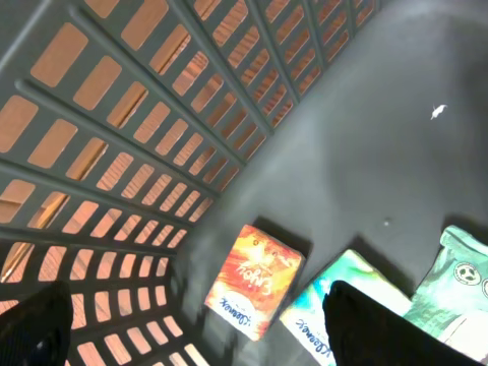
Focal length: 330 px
> Which edge of the image, left or right, should be trimmed inward to remove the teal packet seen at [463, 310] while keeping the orange packet seen at [250, 286]?
right
> Suppose the orange packet seen at [250, 286] is pushed on its right side, camera view. Does it slide toward the teal packet seen at [463, 310]?
no
